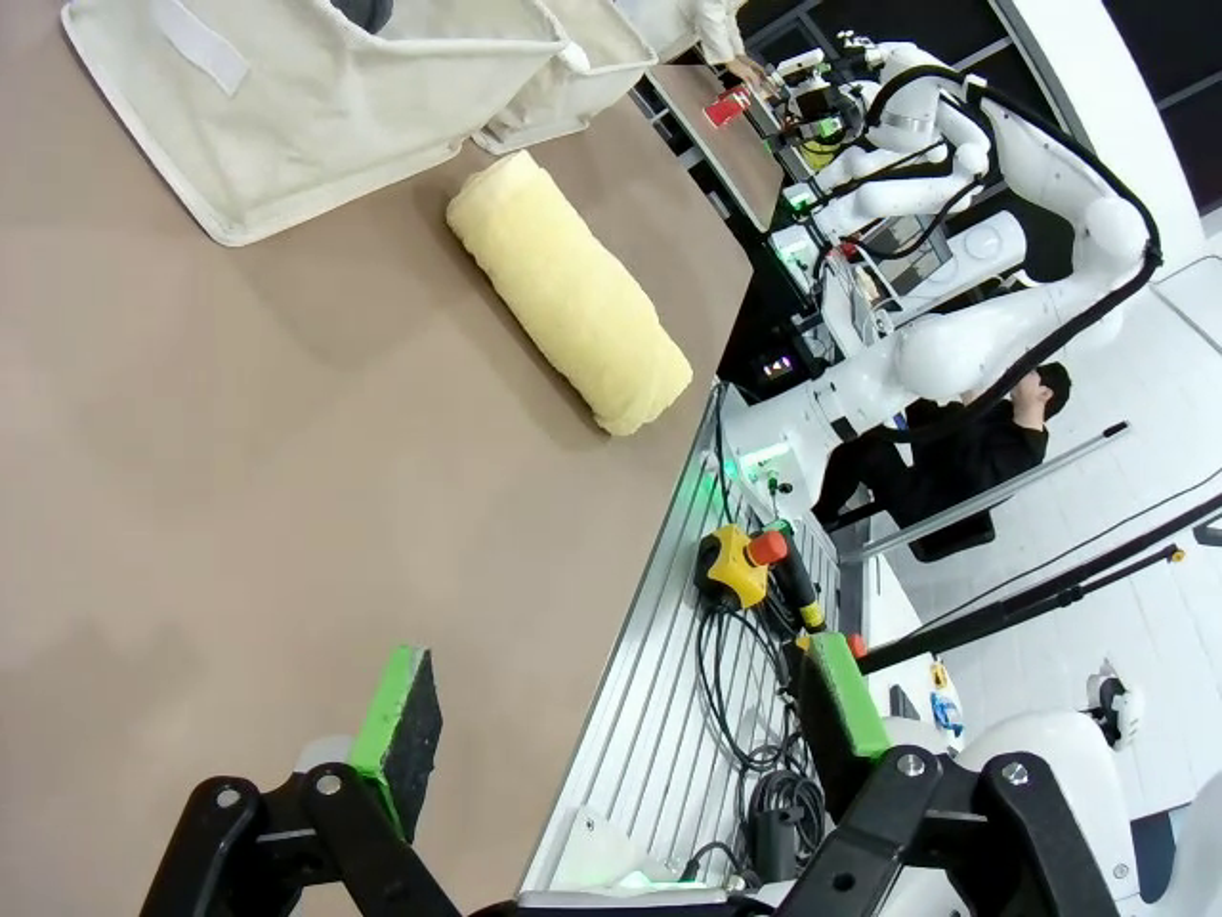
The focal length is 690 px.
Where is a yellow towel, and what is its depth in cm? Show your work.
Location: (568, 291)
Edges: (474, 175), (664, 410)
Size in the image = √((664 − 474)² + (410 − 175)²) = 302 px
True size ≈ 21.1 cm
Distance = focal length × true size ÷ size in the image = 690 × 21.1 ÷ 302 = 48.2 cm
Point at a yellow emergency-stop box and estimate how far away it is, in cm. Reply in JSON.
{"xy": [736, 564], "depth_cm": 80.4}
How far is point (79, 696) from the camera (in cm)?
18.0
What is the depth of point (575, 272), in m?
0.457
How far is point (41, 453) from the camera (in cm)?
19.9
